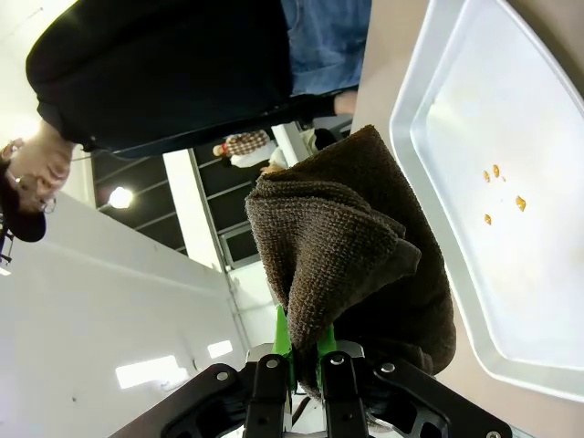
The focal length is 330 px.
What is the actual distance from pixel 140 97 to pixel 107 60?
0.100 metres

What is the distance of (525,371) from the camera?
273 millimetres

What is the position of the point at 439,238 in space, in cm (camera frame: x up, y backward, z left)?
(-1.7, -40.3, -19.1)

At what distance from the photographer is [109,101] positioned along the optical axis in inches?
21.05

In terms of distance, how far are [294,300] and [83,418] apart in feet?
7.378

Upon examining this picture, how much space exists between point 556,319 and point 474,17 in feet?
0.907

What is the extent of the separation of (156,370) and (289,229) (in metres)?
3.095

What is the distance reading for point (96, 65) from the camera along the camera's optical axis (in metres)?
0.473

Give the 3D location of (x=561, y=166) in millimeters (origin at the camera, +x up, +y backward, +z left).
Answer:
(43, -185, -199)

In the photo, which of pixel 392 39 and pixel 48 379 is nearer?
pixel 392 39

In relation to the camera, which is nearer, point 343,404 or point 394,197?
point 343,404

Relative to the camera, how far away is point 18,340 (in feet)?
4.374

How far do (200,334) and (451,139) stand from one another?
4.142 m

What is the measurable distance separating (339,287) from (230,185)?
626.4 centimetres

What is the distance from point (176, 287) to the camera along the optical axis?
386.6cm

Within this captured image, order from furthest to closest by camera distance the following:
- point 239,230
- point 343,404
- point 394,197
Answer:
point 239,230 > point 394,197 > point 343,404

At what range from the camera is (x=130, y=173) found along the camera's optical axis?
5919 mm

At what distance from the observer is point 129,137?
61.6 centimetres

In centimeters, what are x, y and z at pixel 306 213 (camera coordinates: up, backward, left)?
(0.4, -11.6, -0.5)

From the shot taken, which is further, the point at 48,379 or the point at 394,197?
the point at 48,379

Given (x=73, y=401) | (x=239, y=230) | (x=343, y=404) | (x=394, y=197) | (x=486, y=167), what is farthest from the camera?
(x=239, y=230)

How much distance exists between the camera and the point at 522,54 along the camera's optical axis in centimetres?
17.8

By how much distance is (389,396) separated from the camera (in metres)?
0.086
